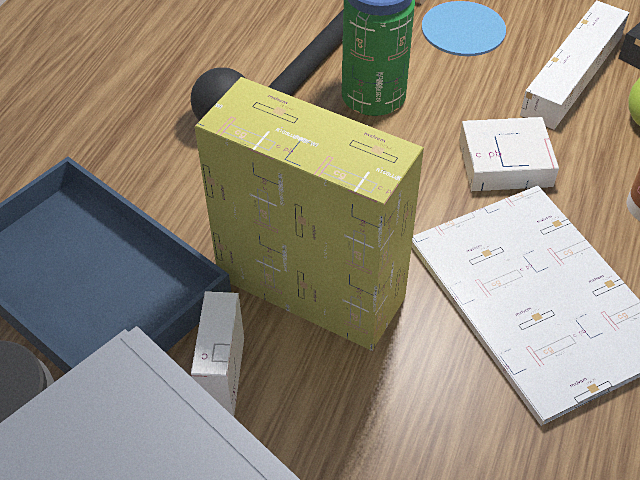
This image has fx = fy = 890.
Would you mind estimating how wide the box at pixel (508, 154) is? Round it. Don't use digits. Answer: Nine centimetres.
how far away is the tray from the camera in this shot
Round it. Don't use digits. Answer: Eighty-three centimetres.
